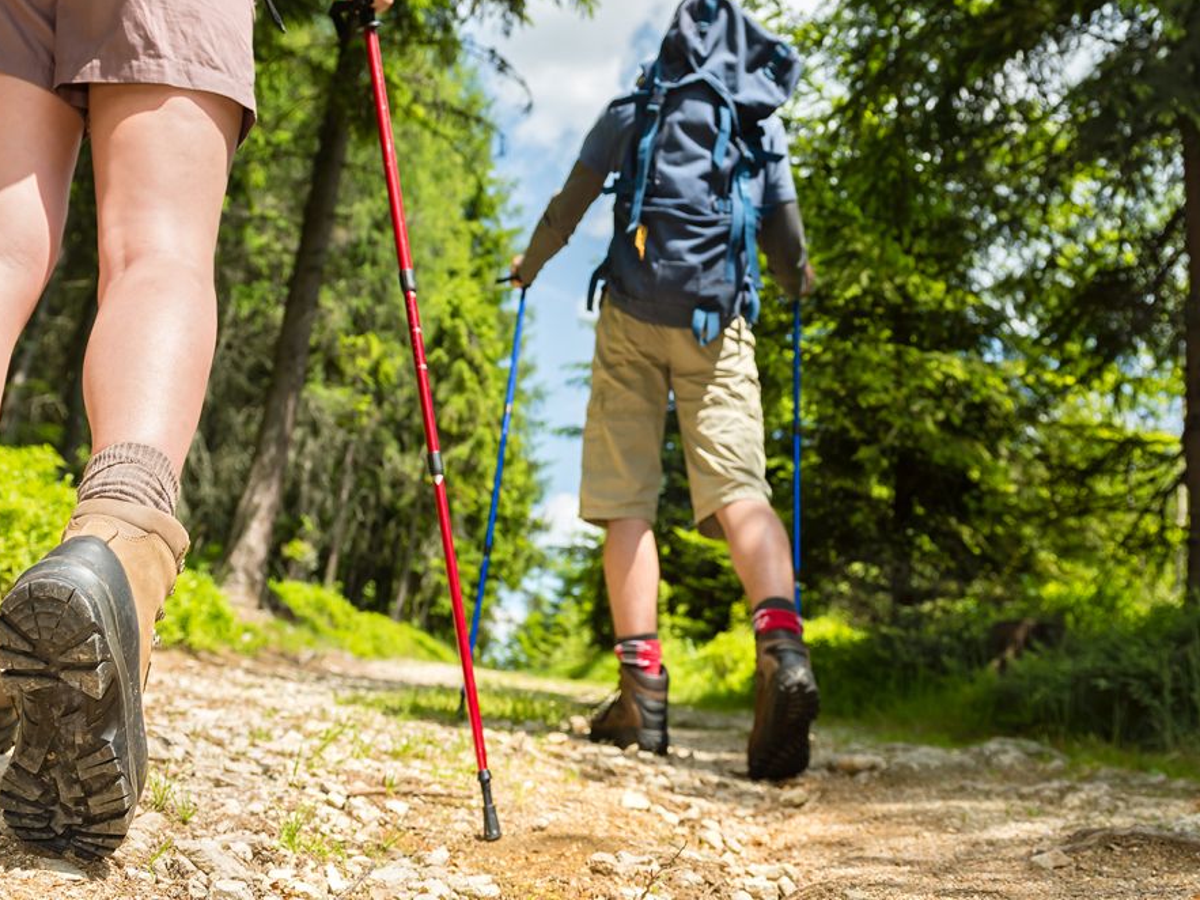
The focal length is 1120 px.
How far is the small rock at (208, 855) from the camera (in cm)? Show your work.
Edges: (179, 841), (248, 877)
Actual size ~ 12.4 cm
Apparent size = sqrt((248 - 179)**2 + (877 - 841)**2) = 78 px
Depth = focal length * actual size / apparent size = 1120 * 12.4 / 78 = 178.1 cm
